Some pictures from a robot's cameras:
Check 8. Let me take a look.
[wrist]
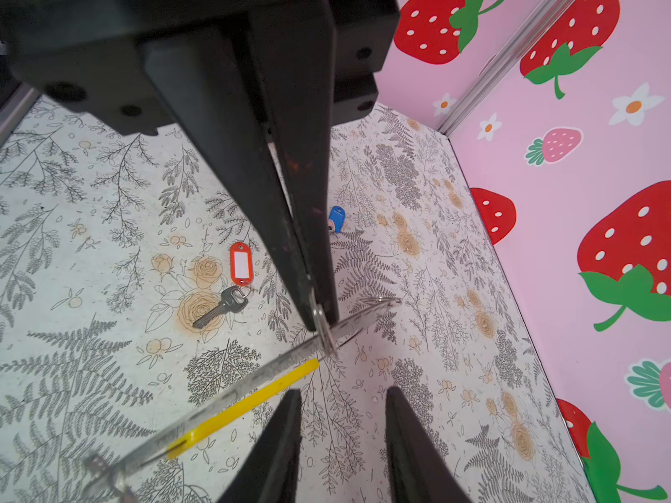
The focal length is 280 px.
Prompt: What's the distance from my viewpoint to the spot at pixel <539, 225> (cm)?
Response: About 53.9 cm.

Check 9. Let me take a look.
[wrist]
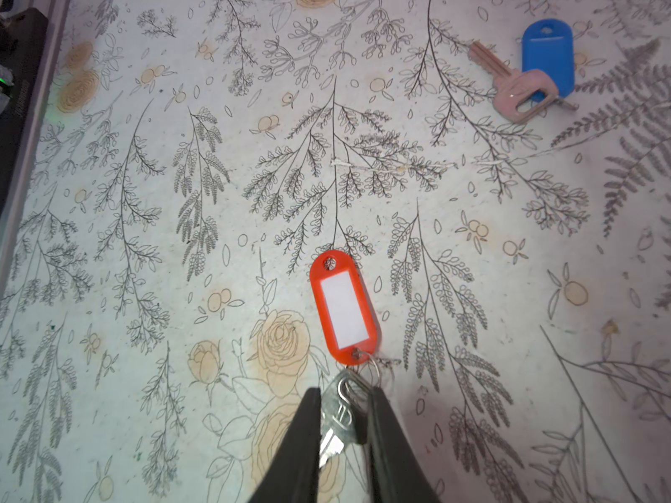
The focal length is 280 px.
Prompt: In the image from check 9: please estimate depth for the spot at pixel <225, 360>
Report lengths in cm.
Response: About 13.6 cm.

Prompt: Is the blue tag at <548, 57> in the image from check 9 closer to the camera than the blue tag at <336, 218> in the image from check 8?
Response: Yes.

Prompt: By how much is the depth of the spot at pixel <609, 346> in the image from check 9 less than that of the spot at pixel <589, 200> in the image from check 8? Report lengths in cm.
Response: 37.4 cm.

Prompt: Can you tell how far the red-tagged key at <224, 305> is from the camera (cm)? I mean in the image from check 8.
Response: About 27.9 cm.

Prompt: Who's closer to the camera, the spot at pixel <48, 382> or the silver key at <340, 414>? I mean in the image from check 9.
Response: The silver key at <340, 414>.

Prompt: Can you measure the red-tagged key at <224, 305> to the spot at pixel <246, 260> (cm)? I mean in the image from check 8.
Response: About 5.2 cm.

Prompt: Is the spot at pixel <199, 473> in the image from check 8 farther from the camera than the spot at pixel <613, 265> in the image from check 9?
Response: Yes.

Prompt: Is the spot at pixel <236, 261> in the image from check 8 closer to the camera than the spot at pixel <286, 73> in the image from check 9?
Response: No.

